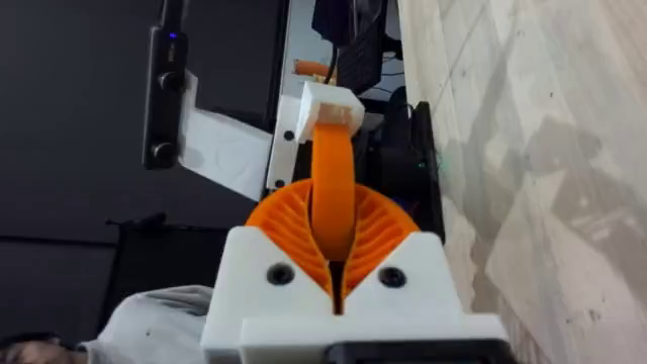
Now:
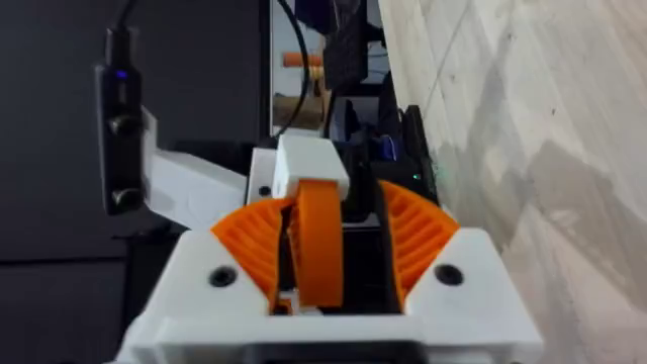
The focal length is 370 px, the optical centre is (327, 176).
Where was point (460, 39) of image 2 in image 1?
[473, 39]
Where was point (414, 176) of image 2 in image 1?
[420, 165]
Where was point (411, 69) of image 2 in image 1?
[425, 69]
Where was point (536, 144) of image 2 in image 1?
[534, 124]
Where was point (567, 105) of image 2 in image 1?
[564, 88]
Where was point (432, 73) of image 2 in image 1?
[444, 71]
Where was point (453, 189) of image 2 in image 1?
[455, 175]
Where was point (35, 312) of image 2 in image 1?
[20, 289]
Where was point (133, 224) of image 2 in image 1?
[129, 211]
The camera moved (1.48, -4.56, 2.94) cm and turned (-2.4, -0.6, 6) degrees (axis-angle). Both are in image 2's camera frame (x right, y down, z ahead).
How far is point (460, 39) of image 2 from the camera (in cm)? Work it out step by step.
In image 1: (473, 39)
Lens distortion: small
Without the rotation = (473, 39) rotated by (2.4, 0.6, -6) degrees = (464, 5)
Disparity in y = 5 − 39 = -34 px
Pixels from centre = 5 − 176 = -171 px
Depth = (focal length × move down − pixels from centre × move ahead) ÷ disparity = (370 × (-4.56) − (-171) × 2.94) ÷ (-34) = (-1687.2 − (-502.74)) ÷ (-34) = -1184.46 ÷ (-34) = 34.8 cm
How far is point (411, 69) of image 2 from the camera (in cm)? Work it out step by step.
In image 1: (425, 69)
Lens distortion: small
Without the rotation = (425, 69) rotated by (2.4, 0.6, -6) degrees = (418, 42)
Disparity in y = 42 − 69 = -27 px
Pixels from centre = 42 − 176 = -134 px
Depth = (focal length × move down − pixels from centre × move ahead) ÷ disparity = (370 × (-4.56) − (-134) × 2.94) ÷ (-27) = (-1687.2 − (-393.96)) ÷ (-27) = -1293.24 ÷ (-27) = 47.9 cm
